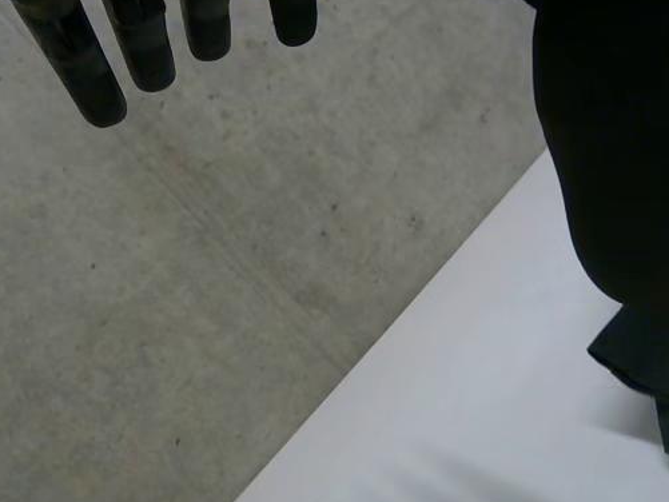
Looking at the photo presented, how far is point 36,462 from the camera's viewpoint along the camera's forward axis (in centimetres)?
56.2

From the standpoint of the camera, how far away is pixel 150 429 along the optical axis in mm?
604

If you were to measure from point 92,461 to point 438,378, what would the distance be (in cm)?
39.8

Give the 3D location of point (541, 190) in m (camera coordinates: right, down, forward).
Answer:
(0.271, -0.080, 0.698)

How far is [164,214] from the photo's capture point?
63.2 centimetres

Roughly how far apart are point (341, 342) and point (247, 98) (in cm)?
34.4

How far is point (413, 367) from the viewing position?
0.556m

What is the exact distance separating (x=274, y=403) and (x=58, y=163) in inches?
15.35

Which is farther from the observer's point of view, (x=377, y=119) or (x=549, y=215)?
(x=377, y=119)

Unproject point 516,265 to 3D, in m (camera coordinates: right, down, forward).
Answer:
(0.195, 0.015, 0.574)

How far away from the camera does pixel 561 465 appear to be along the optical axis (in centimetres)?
31.5

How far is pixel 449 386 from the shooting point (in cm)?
47.4

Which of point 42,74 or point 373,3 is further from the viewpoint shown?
point 373,3

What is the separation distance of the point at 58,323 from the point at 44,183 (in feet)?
0.535

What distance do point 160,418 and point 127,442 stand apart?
4.4 centimetres

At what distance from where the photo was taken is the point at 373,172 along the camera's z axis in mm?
731

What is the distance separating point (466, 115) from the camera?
792 millimetres

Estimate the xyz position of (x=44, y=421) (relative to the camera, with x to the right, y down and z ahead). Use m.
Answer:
(-0.323, 0.190, 0.568)

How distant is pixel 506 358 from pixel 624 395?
12.3 centimetres

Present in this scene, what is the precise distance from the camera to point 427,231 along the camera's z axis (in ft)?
2.466

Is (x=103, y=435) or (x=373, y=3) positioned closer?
(x=103, y=435)
